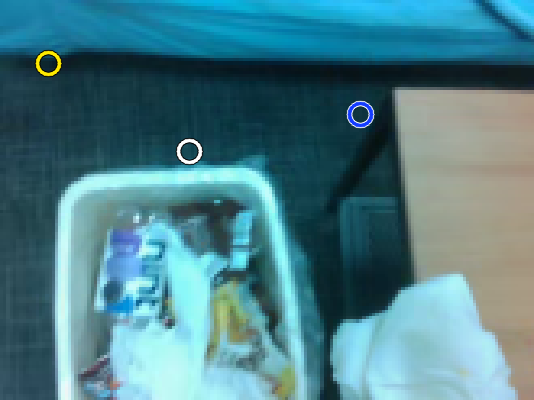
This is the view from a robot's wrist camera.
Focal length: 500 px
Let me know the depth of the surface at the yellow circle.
111.2 centimeters
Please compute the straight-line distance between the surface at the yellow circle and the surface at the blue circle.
70.3 centimeters
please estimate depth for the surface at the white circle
108.5 centimeters
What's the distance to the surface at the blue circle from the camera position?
114.1 centimeters
